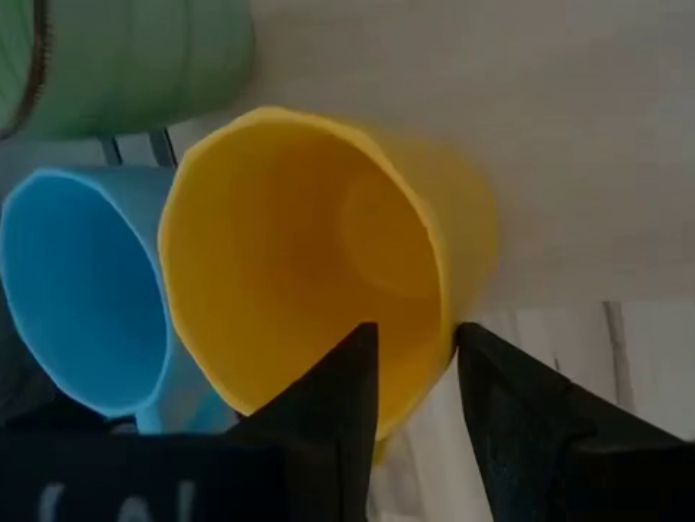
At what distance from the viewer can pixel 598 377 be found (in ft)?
1.027

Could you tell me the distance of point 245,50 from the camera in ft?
0.643

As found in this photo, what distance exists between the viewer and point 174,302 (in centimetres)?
12.5

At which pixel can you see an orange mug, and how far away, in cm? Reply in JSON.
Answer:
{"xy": [309, 248], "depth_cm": 16.6}

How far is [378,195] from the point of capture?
167 millimetres

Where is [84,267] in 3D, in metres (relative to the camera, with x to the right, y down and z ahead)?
(-0.103, 0.003, 0.191)

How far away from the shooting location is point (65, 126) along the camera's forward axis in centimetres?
15.1

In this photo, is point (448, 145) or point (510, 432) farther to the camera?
point (448, 145)

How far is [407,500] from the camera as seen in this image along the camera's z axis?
41.2cm

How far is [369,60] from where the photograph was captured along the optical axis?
17.9 cm

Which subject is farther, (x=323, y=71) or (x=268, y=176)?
(x=323, y=71)

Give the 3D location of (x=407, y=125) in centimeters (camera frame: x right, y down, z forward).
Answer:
(2.3, -5.1, 17.7)

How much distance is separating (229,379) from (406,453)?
31.9 centimetres

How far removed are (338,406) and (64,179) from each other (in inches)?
5.27

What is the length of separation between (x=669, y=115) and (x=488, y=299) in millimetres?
86

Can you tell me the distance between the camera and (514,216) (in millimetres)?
166

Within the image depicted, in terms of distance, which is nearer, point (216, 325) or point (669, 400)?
point (216, 325)
